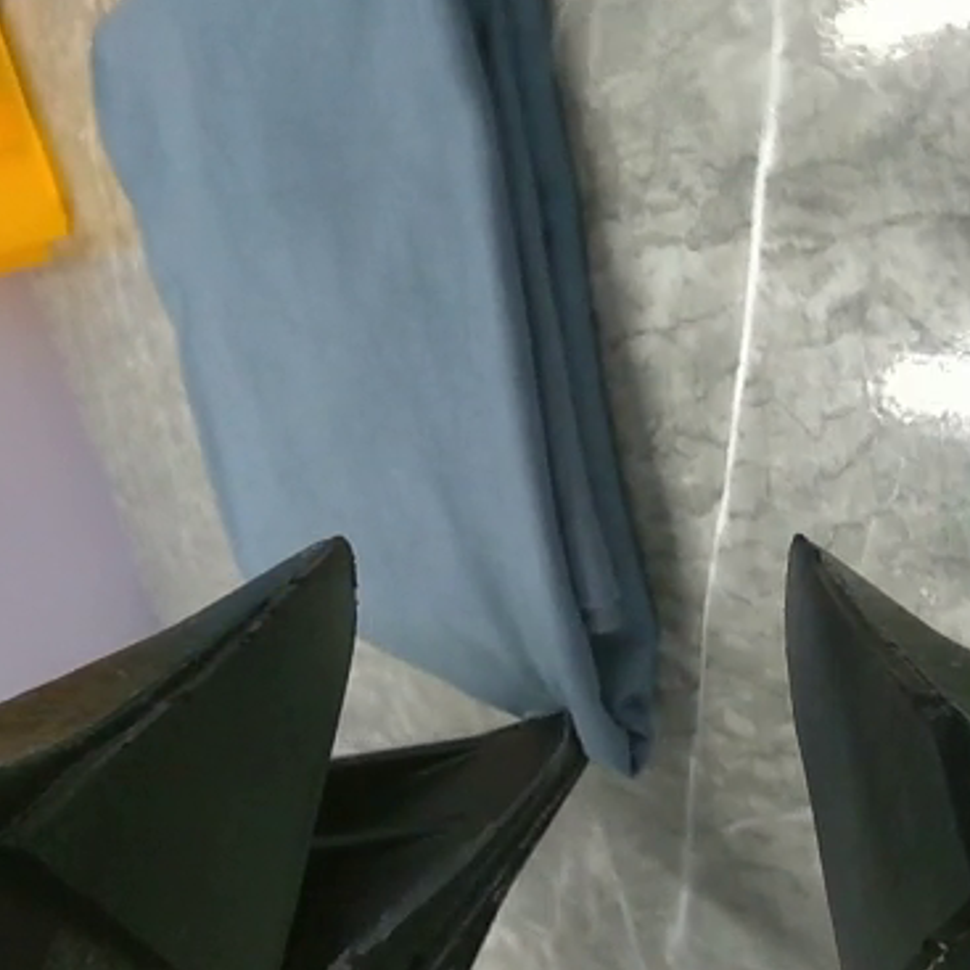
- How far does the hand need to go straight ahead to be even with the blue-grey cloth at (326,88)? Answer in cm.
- 14.1 cm.
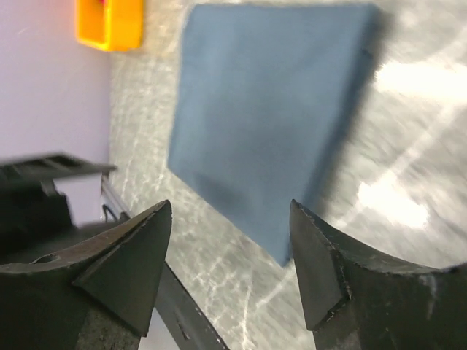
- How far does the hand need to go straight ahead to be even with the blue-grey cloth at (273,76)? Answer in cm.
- 15.4 cm.
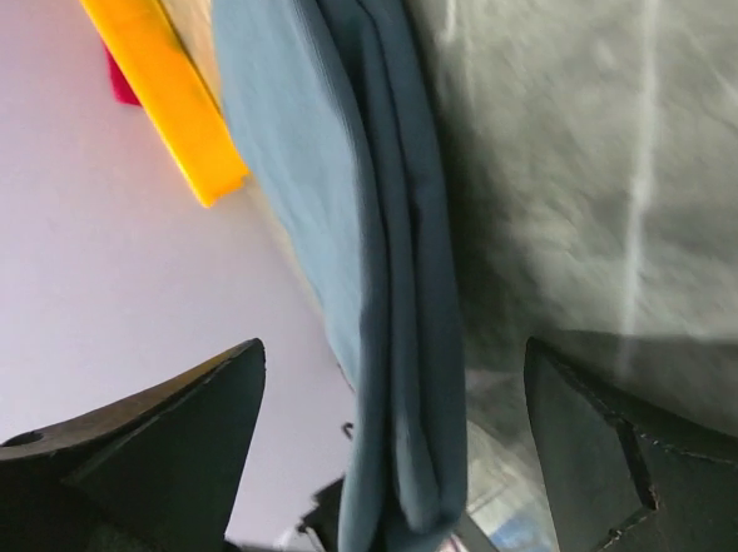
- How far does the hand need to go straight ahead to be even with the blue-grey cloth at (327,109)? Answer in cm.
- 2.6 cm.
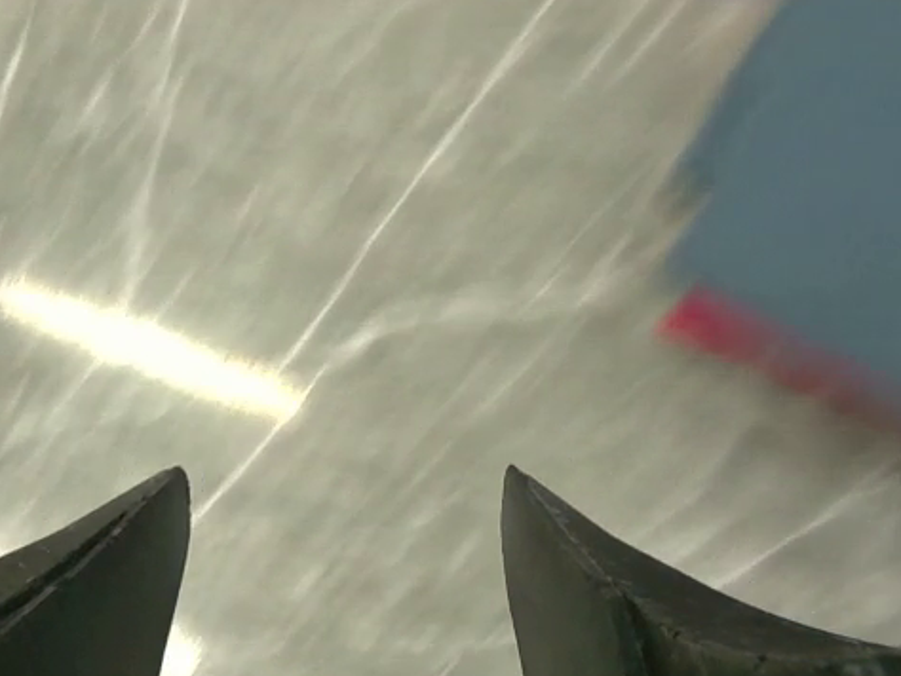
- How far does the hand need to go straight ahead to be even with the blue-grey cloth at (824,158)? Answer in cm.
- 24.2 cm.
